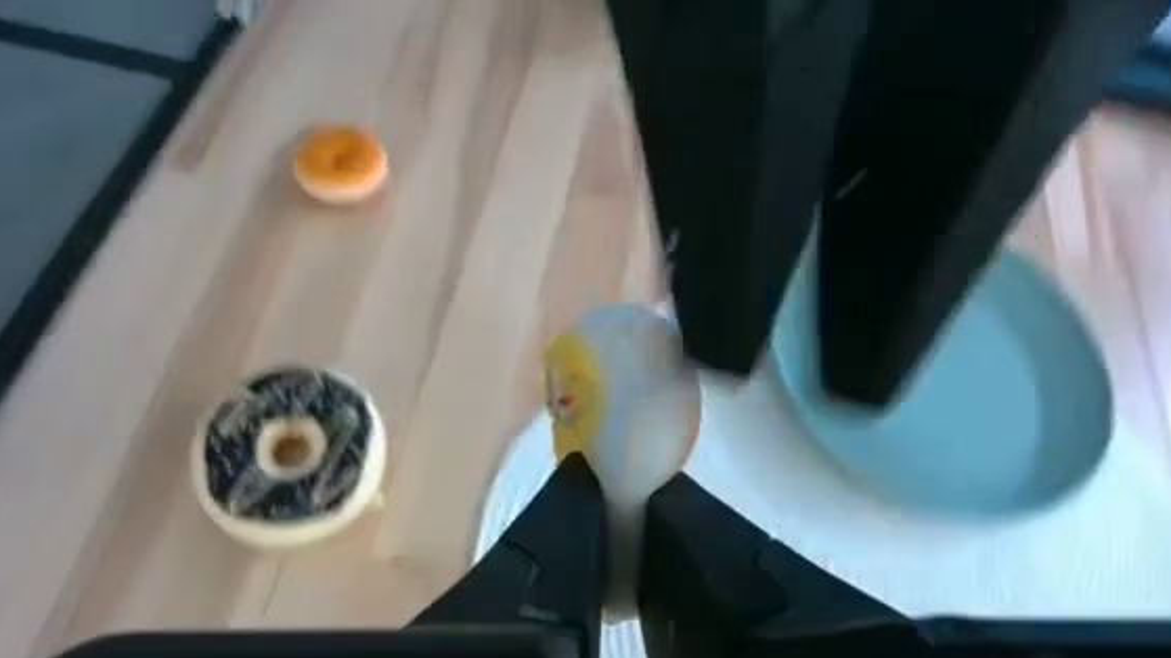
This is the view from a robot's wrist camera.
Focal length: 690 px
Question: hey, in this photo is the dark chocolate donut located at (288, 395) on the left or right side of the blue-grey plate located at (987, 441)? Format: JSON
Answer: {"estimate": "left"}

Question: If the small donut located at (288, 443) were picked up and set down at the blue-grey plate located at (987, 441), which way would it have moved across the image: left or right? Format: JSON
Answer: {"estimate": "right"}

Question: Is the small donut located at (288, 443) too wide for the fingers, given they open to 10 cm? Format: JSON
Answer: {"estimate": false}

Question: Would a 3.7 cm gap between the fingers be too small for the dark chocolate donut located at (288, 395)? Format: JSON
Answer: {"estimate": true}

